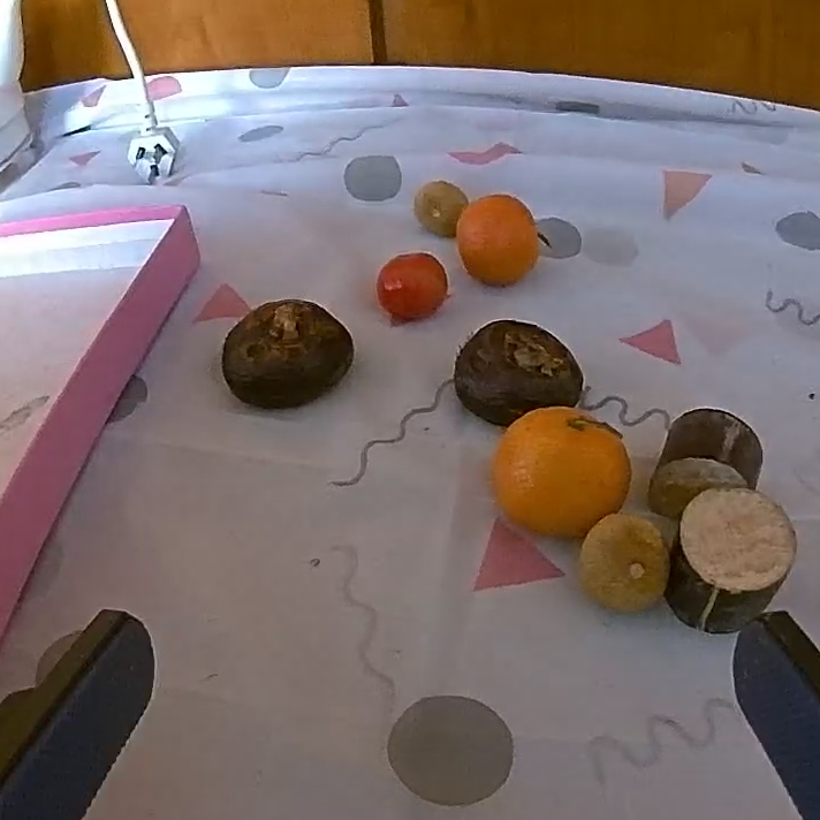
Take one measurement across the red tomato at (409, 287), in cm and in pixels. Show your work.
True span ≈ 2.9 cm
Edge pixels: (377, 293), (449, 281)
Apparent span = √((449 − 377)² + (293 − 281)²) = 73 px
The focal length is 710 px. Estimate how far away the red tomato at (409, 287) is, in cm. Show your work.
Depth = focal length × true span ÷ apparent span = 710 × 2.9 ÷ 73 = 28.2 cm
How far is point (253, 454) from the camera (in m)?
0.234
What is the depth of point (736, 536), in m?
0.179
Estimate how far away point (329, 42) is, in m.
0.471
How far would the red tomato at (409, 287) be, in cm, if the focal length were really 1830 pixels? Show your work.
Depth = focal length × true span ÷ apparent span = 1830 × 2.9 ÷ 73 = 72.7 cm
